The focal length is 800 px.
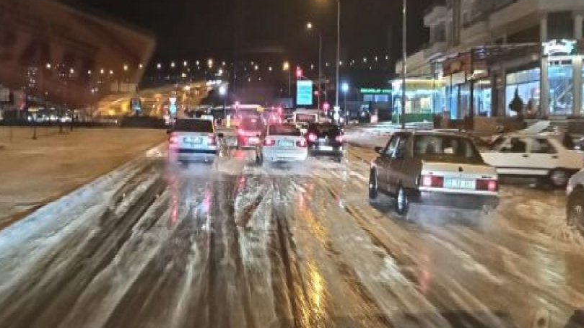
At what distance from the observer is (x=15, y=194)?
1605cm

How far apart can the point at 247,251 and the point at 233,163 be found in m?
18.2

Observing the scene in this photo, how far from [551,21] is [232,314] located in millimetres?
44951

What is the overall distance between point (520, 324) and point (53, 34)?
1118 inches

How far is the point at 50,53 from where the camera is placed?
3433cm

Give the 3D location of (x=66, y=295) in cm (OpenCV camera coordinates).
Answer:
(-227, 132, 813)

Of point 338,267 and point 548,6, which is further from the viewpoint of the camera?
point 548,6

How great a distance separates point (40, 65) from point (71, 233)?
27986mm

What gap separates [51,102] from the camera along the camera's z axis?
62.3 meters

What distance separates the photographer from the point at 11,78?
128 ft

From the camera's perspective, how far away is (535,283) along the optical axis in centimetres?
911

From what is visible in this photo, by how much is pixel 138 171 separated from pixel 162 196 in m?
7.11

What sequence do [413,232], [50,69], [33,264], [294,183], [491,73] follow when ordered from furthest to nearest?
[491,73] > [50,69] > [294,183] > [413,232] > [33,264]

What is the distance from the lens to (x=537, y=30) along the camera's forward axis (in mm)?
49874

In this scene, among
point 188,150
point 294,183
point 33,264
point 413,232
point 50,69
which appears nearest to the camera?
point 33,264

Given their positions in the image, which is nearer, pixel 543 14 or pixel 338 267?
pixel 338 267

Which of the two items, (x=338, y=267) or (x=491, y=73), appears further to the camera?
(x=491, y=73)

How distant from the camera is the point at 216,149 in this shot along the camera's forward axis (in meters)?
28.0

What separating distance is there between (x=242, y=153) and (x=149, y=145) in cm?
536

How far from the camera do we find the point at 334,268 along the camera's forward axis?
9.81 meters

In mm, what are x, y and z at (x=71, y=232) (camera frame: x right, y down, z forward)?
(-3352, 1038, 12231)

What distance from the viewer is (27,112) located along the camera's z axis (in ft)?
221

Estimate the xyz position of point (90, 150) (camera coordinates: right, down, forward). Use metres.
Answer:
(-8.24, -0.56, 32.81)
